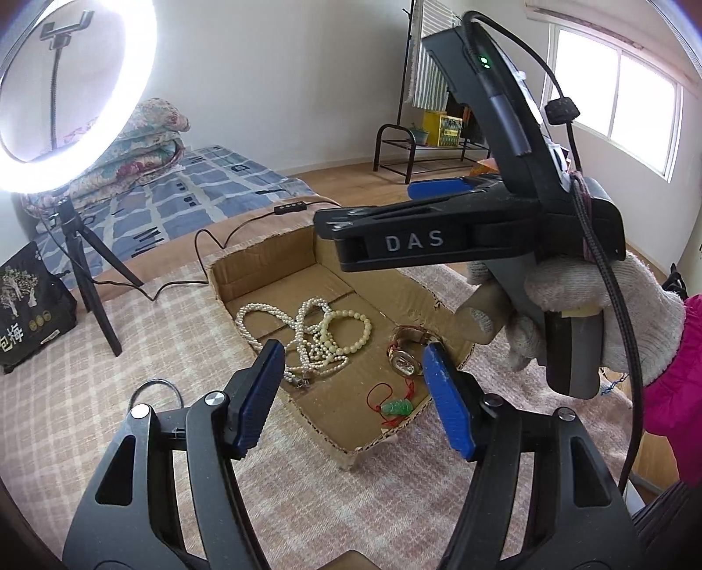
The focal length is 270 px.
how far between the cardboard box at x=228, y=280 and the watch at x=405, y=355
227 millimetres
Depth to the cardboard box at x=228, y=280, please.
315 millimetres
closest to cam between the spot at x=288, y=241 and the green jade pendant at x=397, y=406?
The green jade pendant at x=397, y=406
